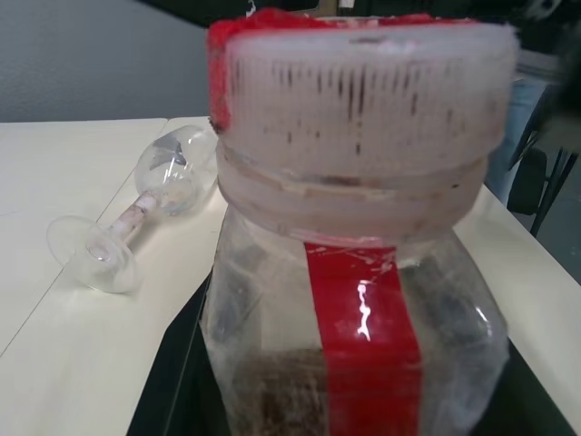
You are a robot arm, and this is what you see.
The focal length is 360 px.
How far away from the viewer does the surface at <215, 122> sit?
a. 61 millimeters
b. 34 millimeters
a
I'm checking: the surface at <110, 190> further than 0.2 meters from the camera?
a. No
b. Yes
b
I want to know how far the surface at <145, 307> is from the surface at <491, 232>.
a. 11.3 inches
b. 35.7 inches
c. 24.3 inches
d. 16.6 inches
a
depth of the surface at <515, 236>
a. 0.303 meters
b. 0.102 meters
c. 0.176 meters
a
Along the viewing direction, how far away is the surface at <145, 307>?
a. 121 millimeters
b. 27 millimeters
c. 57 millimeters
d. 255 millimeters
d
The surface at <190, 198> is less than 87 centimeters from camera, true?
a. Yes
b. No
a
